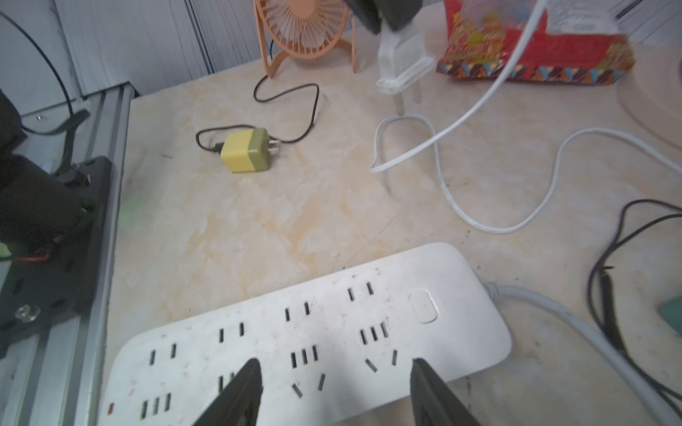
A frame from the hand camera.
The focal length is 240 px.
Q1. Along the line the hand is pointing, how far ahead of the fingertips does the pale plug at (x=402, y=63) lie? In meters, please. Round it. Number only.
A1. 0.07

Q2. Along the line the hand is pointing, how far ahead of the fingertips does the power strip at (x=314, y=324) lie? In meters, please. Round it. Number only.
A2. 0.04

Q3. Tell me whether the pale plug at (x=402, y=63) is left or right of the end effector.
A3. right

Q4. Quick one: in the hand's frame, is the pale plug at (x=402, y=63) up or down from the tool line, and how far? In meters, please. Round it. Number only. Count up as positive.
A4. 0.10

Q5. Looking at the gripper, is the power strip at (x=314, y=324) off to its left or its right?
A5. left

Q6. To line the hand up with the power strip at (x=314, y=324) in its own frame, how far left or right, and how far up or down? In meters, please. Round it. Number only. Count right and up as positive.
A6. (-0.01, -0.03)

